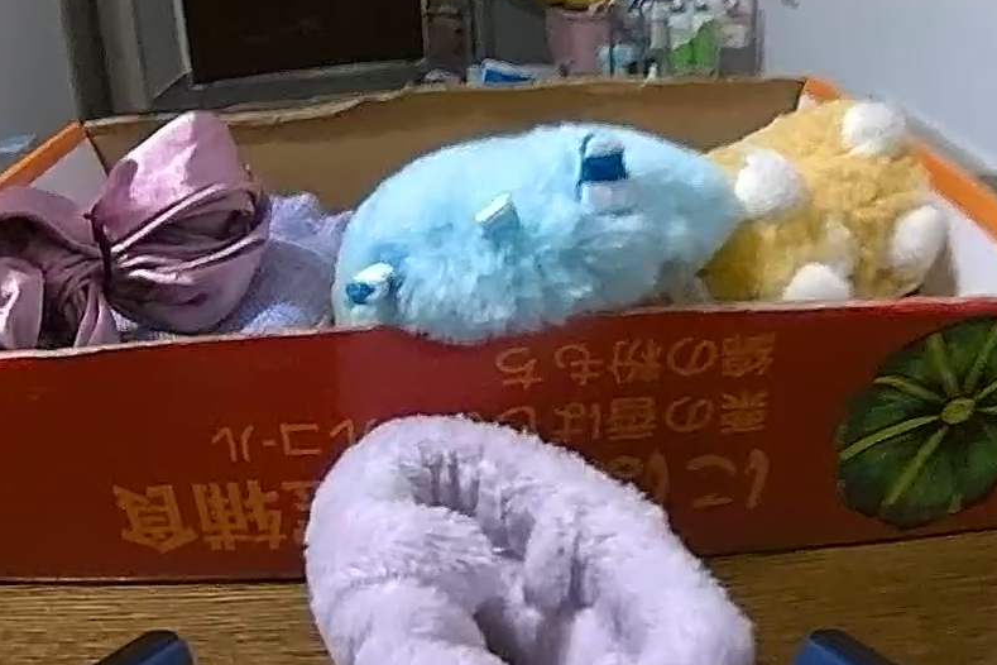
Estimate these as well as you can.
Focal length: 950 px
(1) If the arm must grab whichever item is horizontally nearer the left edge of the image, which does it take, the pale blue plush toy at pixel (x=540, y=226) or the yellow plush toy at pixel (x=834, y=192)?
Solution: The pale blue plush toy.
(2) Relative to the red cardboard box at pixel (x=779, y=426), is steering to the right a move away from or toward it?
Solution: Toward.
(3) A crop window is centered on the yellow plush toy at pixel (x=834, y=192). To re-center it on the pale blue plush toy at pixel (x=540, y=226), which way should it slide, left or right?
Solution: Left.
